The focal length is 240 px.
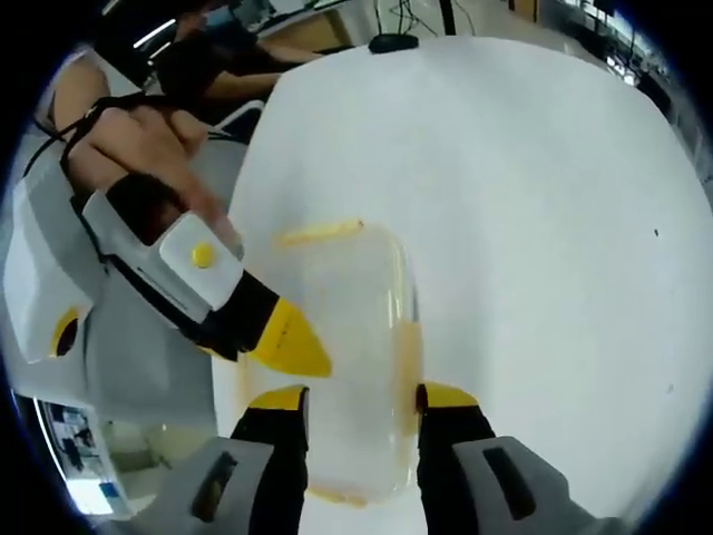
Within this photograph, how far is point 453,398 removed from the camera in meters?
0.09

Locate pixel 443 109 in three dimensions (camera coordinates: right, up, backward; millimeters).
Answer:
(104, 205, -230)

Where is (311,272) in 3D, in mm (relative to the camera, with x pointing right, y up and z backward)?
(-48, 1, -225)

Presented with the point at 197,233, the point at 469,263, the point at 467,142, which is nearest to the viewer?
the point at 197,233

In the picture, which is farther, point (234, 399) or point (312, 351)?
point (234, 399)

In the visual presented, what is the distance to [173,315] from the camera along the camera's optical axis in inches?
4.47

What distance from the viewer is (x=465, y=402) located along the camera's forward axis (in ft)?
0.27

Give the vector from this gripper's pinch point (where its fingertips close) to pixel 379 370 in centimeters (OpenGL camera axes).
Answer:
(0.4, -2.6, -5.7)

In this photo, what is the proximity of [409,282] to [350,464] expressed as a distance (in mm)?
181

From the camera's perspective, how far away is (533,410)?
13.5 centimetres

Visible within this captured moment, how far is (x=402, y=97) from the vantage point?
253 mm

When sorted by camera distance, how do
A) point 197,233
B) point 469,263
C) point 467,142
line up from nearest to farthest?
point 197,233, point 469,263, point 467,142

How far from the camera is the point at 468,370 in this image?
164 millimetres

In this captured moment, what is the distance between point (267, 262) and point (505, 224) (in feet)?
0.80

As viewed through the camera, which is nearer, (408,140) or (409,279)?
(409,279)

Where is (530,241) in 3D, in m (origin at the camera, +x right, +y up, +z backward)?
(0.153, 0.029, -0.171)

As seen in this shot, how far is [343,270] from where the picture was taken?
215 mm

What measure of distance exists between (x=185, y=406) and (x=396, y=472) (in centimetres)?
25.6

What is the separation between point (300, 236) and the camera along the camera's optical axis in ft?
0.78

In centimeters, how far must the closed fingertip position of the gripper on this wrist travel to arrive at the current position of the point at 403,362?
6.0

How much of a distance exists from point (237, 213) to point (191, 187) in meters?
0.24

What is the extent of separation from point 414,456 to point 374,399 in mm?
67

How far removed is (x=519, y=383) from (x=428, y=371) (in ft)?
0.27

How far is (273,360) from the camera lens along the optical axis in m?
0.08

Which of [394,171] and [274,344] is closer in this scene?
[274,344]

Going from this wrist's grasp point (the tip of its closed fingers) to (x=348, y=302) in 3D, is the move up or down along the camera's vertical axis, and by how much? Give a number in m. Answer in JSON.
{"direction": "up", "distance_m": 0.030}

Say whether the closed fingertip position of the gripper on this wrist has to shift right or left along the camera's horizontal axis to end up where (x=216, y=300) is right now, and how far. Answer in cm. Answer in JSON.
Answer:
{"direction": "left", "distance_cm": 5.5}
